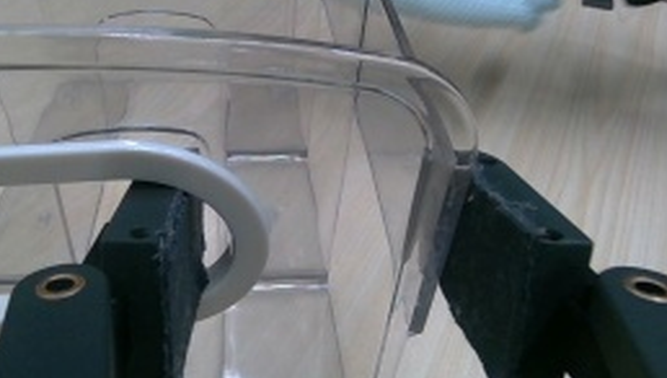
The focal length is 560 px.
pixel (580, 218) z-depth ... 27 cm
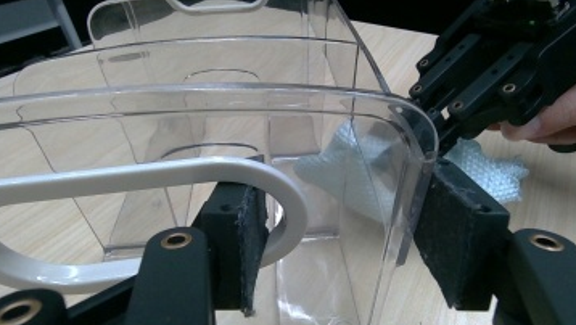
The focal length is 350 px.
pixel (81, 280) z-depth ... 10 cm
